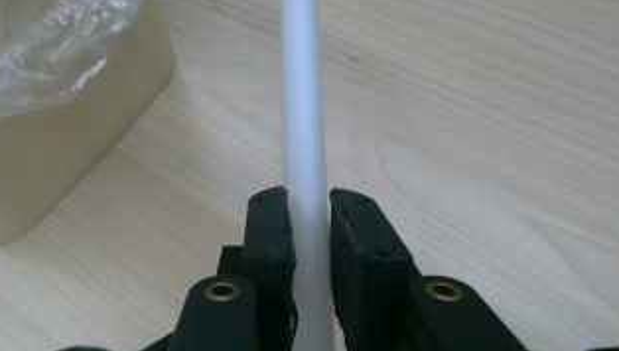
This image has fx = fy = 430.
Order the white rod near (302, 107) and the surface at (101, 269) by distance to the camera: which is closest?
The white rod near (302, 107) is the nearer one.
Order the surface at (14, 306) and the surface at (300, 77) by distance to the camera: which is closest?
The surface at (300, 77) is the nearer one.
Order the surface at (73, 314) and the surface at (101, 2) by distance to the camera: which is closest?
The surface at (101, 2) is the nearer one.
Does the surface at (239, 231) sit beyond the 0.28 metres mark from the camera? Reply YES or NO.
NO
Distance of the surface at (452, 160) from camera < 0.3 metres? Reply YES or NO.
YES
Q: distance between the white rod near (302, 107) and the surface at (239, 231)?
approx 0.089 metres
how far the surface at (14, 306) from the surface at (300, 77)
Looks like 0.152 metres.
